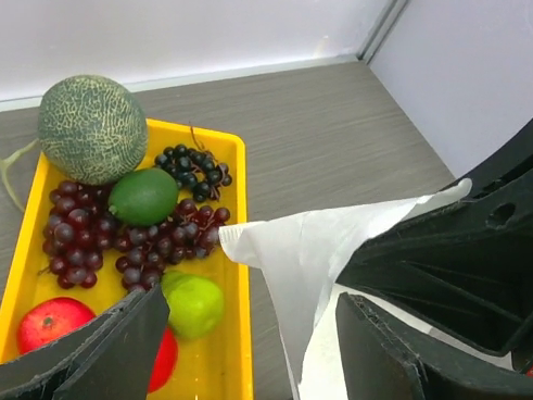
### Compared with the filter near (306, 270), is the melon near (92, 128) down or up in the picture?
Up

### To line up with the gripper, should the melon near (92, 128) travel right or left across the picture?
Right

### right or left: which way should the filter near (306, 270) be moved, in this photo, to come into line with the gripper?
Left

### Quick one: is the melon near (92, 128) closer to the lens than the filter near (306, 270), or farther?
Farther

